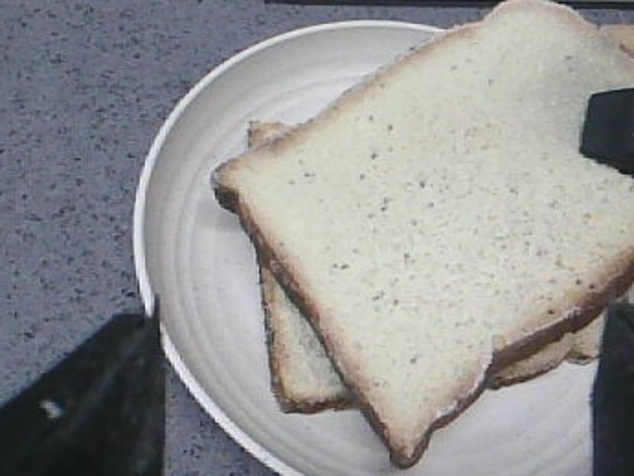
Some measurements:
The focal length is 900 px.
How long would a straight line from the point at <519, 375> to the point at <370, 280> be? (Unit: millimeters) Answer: 66
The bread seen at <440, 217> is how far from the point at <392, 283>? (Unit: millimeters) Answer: 27
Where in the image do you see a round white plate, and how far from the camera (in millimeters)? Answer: <201, 199>, 329 millimeters
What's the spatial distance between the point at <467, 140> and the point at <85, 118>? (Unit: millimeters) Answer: 147
